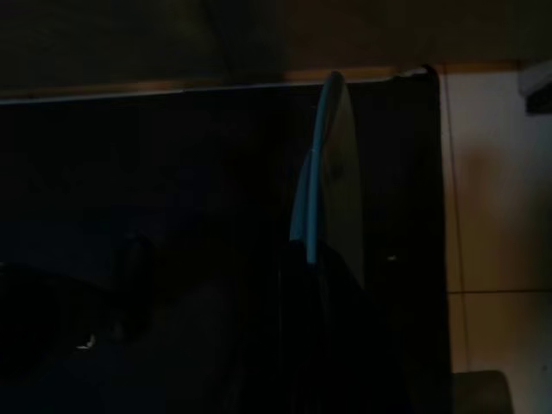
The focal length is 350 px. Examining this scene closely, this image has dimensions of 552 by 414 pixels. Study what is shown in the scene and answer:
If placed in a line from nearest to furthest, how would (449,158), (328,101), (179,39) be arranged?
(328,101) → (179,39) → (449,158)

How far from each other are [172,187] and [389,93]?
450 millimetres

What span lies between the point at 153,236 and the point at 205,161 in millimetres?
175

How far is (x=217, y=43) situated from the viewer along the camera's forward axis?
533 millimetres

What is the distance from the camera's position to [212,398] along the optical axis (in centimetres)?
57.8

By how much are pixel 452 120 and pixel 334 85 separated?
0.669 meters

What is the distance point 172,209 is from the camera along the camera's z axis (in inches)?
26.53

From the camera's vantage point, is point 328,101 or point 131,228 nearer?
point 328,101

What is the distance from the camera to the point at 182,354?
63.9 centimetres

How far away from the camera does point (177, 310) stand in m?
0.648

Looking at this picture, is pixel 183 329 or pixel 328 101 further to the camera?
pixel 183 329

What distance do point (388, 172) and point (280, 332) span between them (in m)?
0.603

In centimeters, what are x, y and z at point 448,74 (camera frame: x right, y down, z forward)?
(36.0, -27.0, 73.0)

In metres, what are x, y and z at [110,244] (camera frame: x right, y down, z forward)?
(-0.319, 0.080, 0.671)

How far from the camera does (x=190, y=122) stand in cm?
68.9

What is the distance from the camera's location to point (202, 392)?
634 millimetres

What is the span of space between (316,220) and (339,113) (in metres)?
0.067

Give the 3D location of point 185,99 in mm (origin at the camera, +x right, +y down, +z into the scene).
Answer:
(-181, -207, 696)

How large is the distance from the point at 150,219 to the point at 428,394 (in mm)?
586

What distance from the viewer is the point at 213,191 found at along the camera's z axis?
2.211 feet

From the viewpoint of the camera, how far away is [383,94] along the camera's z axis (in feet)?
2.138

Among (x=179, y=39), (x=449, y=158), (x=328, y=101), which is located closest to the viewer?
(x=328, y=101)

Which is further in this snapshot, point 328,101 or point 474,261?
point 474,261
